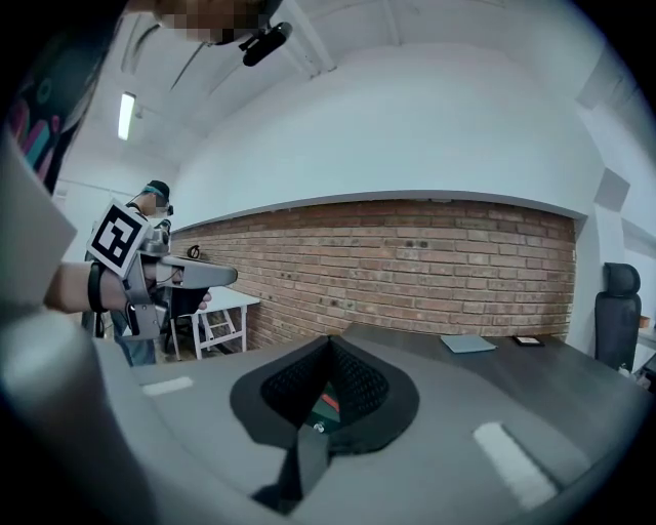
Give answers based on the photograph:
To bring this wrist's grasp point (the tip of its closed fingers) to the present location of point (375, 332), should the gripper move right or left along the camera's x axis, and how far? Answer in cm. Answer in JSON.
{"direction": "right", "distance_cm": 22.1}

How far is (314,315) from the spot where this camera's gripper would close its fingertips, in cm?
84.6

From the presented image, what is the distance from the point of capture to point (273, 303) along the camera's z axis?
104.0 centimetres

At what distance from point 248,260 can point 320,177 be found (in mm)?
865

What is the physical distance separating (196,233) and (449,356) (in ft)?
9.142

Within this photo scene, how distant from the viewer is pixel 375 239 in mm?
774

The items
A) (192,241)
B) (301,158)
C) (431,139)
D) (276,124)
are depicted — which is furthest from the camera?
(192,241)

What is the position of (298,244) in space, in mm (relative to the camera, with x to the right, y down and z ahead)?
(-202, -95, 973)

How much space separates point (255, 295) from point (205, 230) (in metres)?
1.281

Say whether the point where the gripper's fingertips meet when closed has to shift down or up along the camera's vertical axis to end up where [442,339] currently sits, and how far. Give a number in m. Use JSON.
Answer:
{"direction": "down", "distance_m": 0.307}

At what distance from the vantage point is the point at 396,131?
0.613 metres

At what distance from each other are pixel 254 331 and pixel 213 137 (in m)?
2.785

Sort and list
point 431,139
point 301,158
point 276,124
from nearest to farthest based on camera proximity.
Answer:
1. point 431,139
2. point 301,158
3. point 276,124

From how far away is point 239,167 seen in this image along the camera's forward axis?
3.788 ft

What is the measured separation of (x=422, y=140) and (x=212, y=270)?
0.913 m

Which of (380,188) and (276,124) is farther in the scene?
(276,124)

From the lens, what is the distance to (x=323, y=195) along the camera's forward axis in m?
0.768

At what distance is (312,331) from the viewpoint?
0.897 meters

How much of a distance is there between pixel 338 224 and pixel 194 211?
79.12 inches

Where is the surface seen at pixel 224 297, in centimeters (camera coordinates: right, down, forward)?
(-77.2, 28.3, 98.5)

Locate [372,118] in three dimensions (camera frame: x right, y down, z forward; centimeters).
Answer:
(23.6, -78.7, 66.6)

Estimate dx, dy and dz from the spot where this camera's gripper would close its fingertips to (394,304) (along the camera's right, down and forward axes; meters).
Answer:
(0.324, 0.169, 0.611)

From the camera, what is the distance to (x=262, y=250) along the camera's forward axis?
1.111 meters

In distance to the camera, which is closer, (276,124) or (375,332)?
(375,332)

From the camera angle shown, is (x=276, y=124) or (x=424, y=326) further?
(x=276, y=124)

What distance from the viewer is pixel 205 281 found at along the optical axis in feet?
0.538

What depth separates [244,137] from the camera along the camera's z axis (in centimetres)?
119.9
